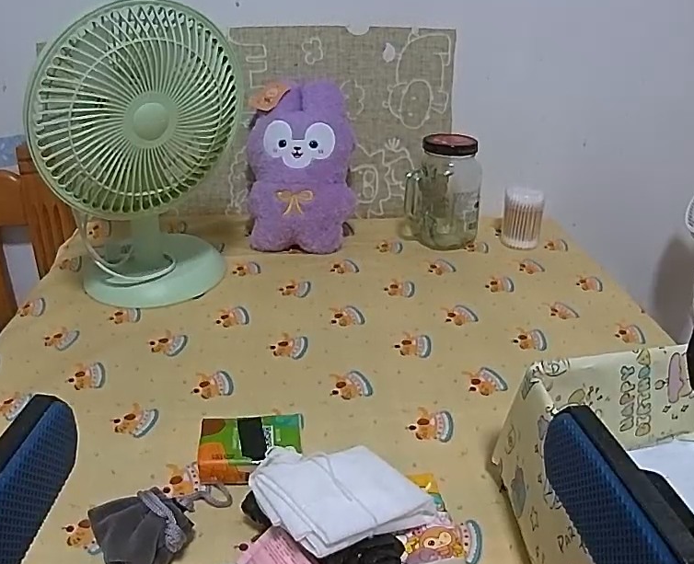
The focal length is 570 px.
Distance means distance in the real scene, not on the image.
Going straight from point x=117, y=409 to point x=520, y=304 covers forty-three centimetres.
Going straight from point x=0, y=243 to point x=407, y=223 covers sixty-four centimetres.
The distance from the camera to point x=656, y=441 is thirty-seven centimetres.
Point x=117, y=409 is at a depth of forty-four centimetres.
Given point x=179, y=435 and point x=520, y=304, the farther one from the lens is point x=520, y=304.
Of point x=382, y=324 and point x=407, y=223, the camera is closer to point x=382, y=324.
The camera is separated from point x=0, y=243 by seventy-eight centimetres.
